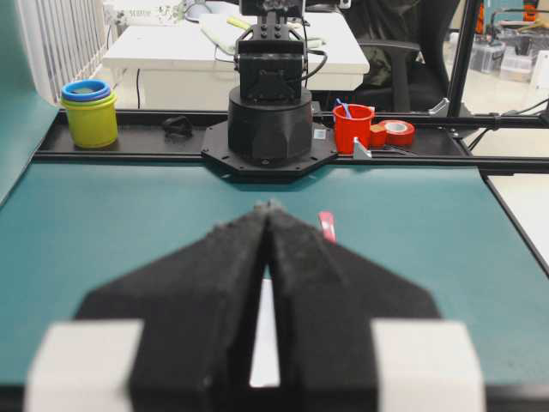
[request] Let me know the depth of the point at (317, 87). A rough figure will do. Spell it out.
[reply] one hundred thirty-nine centimetres
[request] Depth comparison between the point at (107, 187) and the point at (138, 62): which is farther?
[reply] the point at (138, 62)
[request] Depth estimate for the point at (220, 86), please. A rough figure will do. Spell it out.
[reply] one hundred forty centimetres
[request] Is it the case that the point at (166, 192) lies farther from the camera than the point at (202, 330)?
[reply] yes
[request] Please report the distance between the lens and the point at (527, 378). A rough figure will do. Spell it out.
[reply] forty-seven centimetres
